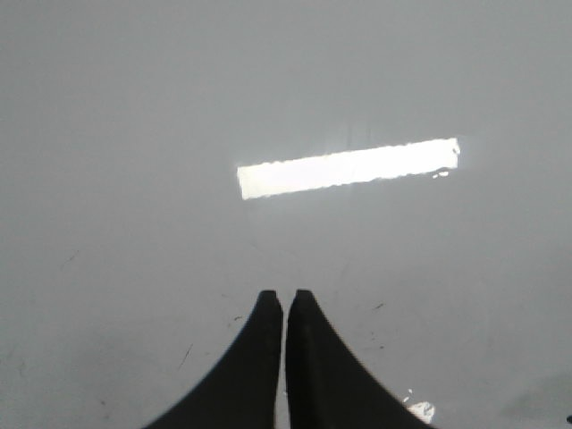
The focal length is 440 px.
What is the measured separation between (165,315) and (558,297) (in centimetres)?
28.1

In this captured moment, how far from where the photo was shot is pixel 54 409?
0.873ft

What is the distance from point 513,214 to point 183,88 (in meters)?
0.286

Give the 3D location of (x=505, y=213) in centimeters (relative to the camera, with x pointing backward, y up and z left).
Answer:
(-35.3, -1.3, -17.4)

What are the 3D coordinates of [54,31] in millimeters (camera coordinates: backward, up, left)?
(-373, 138, 194)

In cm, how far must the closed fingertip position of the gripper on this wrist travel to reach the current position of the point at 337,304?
19.9

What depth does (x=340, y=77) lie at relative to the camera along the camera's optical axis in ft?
1.296

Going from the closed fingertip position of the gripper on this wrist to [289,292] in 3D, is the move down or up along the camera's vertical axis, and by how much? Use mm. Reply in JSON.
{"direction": "down", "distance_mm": 34}

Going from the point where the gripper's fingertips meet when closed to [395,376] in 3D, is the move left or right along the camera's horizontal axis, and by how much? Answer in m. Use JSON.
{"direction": "right", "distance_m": 0.071}

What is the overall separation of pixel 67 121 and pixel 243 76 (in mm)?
146

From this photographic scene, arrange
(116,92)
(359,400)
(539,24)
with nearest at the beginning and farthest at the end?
1. (359,400)
2. (116,92)
3. (539,24)

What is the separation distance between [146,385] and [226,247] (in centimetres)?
10.1

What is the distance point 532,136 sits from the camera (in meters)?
0.390

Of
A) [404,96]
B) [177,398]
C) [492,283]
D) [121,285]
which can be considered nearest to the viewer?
[177,398]

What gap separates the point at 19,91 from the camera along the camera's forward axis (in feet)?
1.147

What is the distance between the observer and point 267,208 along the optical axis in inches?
13.19

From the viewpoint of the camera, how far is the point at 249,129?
14.28 inches

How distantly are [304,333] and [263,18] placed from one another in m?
0.374

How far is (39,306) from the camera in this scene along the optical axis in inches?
11.41

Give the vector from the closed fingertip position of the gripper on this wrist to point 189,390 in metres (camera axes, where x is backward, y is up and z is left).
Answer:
(-0.162, -0.088, 0.060)

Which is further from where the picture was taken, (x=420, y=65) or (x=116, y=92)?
(x=420, y=65)

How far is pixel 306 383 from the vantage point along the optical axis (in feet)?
0.246

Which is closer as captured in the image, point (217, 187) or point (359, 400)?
point (359, 400)

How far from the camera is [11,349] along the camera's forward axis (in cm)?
27.8

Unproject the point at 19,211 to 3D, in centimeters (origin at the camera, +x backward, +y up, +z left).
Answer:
(-31.3, -1.0, 18.8)

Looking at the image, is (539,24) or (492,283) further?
(539,24)

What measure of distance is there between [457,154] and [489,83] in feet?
0.291
